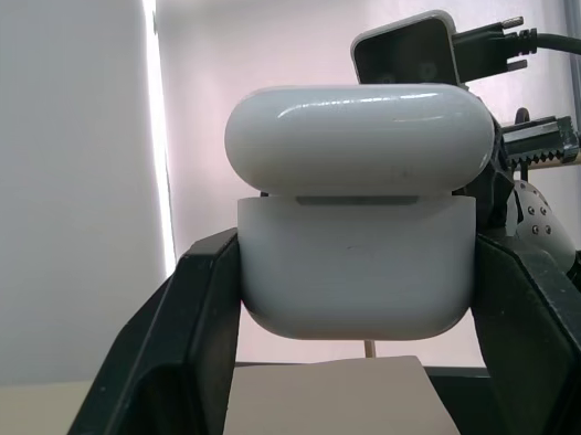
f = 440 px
(1) Guess how far the white case at <355, 273> is from the lens. (Unit: cm)
Solution: 8.8
(2) Could you work out the distance between the white case at <355, 273> and the surface at <354, 227> (cm)?
Solution: 0.9
(3) Please tell me the depth of the surface at <323, 201> as seen from the camera. (Unit: cm)
Solution: 8.7
(4) How far does the camera sit from the surface at <354, 227> (cm)?
Solution: 8.7
